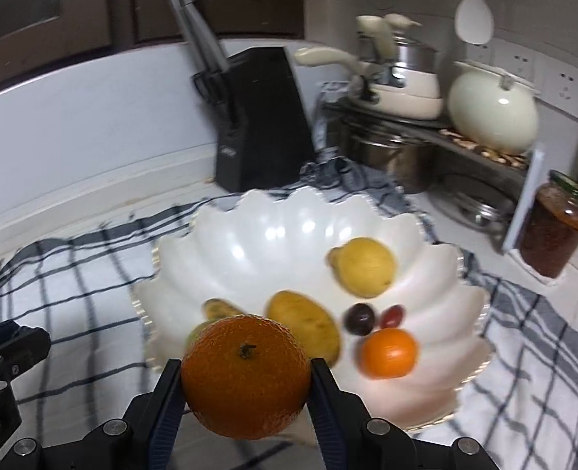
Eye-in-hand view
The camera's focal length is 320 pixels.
- the checked cloth near [75, 279] depth (from camera) (inches): 12.5
- depth difference (the white scalloped bowl near [292, 233] farther than the small mandarin near [388, 353]) (inches): 5.7
- more remote of point [344, 225] and the lemon near [363, 266]: point [344, 225]
- the orange near [245, 375] to the white scalloped bowl near [292, 233] straight line (inches): 10.6
- the orange near [245, 375] camera range (inches): 3.5
- point [170, 416] depth (inches): 3.1
